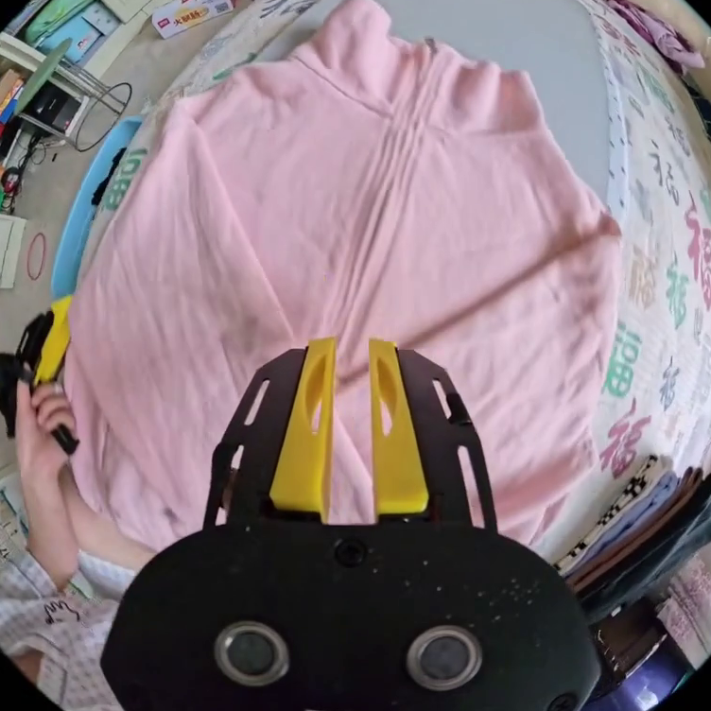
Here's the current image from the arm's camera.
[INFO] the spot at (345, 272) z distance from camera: 50 cm
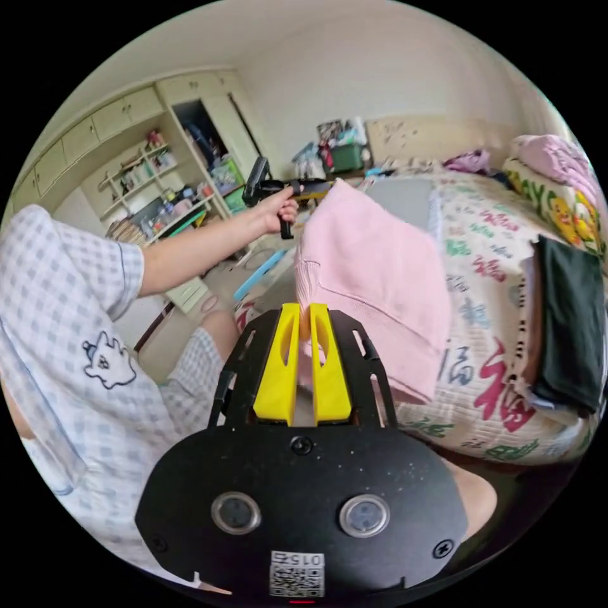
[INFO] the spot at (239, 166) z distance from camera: 243 cm
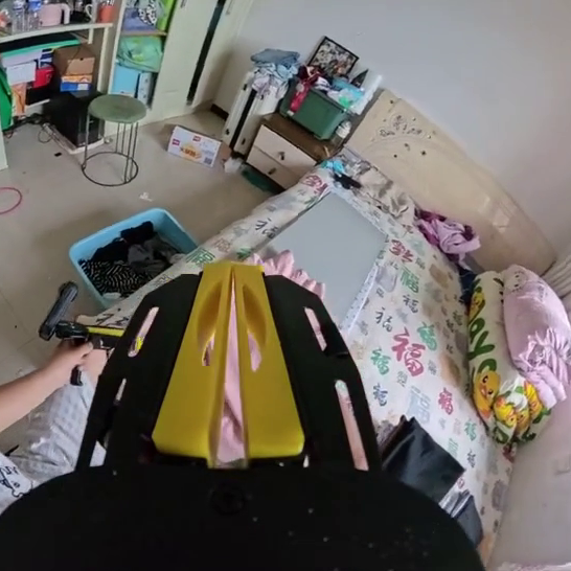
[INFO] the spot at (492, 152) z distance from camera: 248 cm
